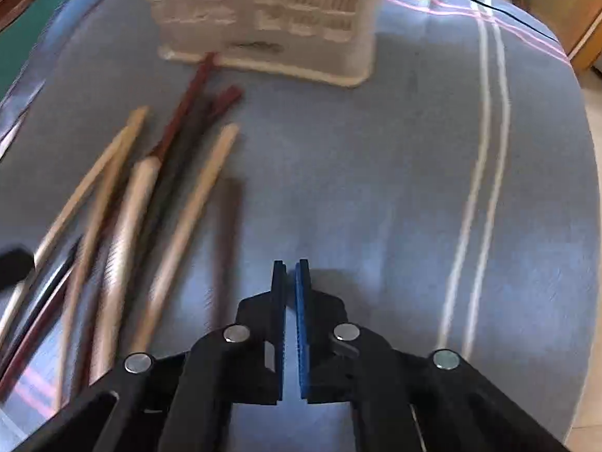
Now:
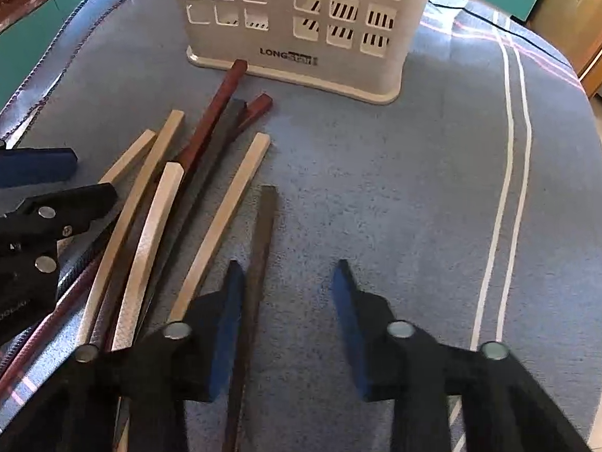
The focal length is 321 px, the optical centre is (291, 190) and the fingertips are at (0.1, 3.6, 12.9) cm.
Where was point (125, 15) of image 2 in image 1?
[102, 17]
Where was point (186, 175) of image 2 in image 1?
[159, 171]
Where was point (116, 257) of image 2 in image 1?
[93, 257]
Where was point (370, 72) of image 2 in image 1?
[337, 57]
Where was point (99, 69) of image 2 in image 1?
[79, 72]
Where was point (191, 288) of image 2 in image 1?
[164, 284]
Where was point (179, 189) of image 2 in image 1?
[154, 185]
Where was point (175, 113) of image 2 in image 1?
[136, 115]
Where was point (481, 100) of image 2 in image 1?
[455, 78]
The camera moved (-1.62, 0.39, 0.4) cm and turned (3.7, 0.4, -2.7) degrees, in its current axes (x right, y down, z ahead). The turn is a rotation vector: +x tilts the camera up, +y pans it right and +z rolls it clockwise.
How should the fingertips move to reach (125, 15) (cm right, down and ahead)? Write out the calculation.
Match in image 1: (102, 17)
Lens distortion: too large to triangulate
Depth by eye ≈ 18.8 cm
Right of the camera ≈ -12.3 cm
Down from the camera ≈ -12.9 cm
From the fingertips = (right, down, depth) − fingertips = (-12.3, -12.9, 18.8) − (0.1, 3.6, 12.9) = (-12.4, -16.5, 5.9) cm
Would closing now pinch that exact spot? no
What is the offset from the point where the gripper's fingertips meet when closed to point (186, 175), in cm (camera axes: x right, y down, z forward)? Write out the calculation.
Match in image 1: (159, 171)
Lens distortion: too large to triangulate
Depth by eye ≈ 13.5 cm
Right of the camera ≈ -4.6 cm
Down from the camera ≈ -0.7 cm
From the fingertips = (right, down, depth) − fingertips = (-4.6, -0.7, 13.5) − (0.1, 3.6, 12.9) = (-4.7, -4.3, 0.6) cm
Would closing now pinch that exact spot? no
